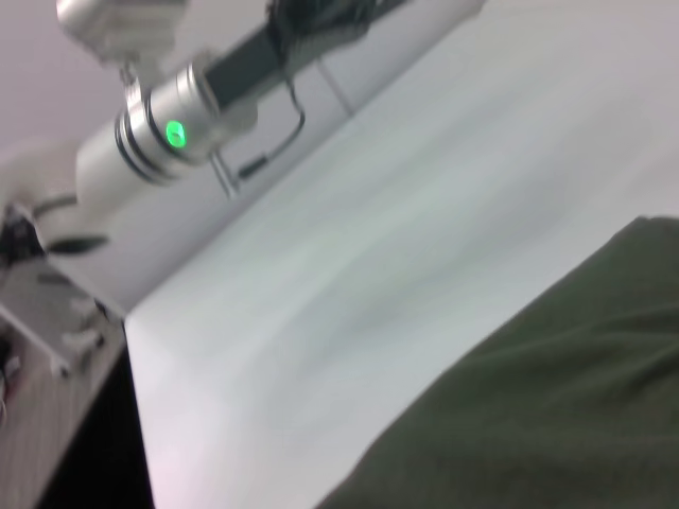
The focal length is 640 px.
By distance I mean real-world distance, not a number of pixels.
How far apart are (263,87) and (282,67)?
0.018m

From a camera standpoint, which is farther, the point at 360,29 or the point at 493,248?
the point at 493,248

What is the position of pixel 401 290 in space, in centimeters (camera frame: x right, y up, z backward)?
(4.2, -2.5, -48.7)

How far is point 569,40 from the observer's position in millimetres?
627

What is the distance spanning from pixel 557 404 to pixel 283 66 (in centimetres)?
24.2

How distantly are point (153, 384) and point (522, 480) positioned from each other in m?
0.444

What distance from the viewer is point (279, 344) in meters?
0.537

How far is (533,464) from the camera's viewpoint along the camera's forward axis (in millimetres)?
268

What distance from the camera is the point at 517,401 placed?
0.961 feet

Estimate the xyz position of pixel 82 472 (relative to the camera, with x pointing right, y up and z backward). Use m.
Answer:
(-0.284, -0.232, -0.701)

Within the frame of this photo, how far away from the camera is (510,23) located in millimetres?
756

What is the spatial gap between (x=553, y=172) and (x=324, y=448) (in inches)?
10.21

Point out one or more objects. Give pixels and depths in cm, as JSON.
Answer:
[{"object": "shirt", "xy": [562, 403], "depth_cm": 27.7}]

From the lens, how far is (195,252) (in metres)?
0.848

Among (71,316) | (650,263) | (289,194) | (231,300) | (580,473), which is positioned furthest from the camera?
(71,316)

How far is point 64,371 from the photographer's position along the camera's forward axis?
337.7cm

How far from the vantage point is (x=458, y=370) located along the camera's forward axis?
0.320 meters

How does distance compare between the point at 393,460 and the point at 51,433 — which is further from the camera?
the point at 51,433
